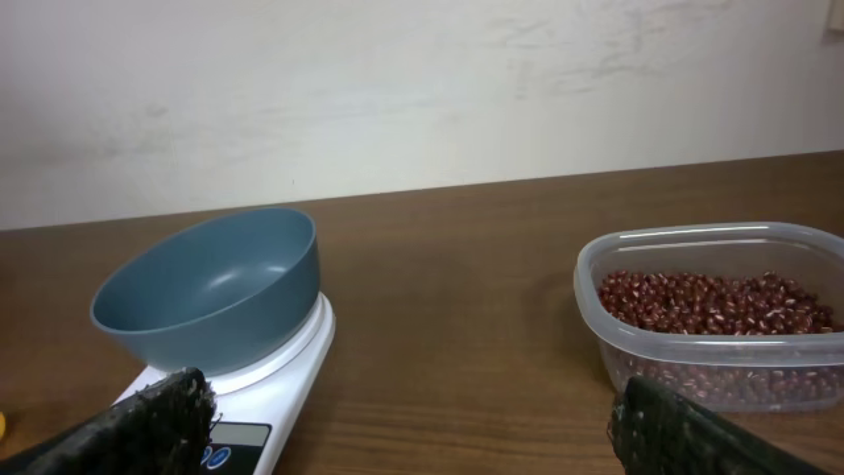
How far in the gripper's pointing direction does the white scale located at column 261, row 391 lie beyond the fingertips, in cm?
16.3 centimeters
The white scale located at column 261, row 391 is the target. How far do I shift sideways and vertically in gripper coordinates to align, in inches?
4.5 inches to the left, 6.3 inches down
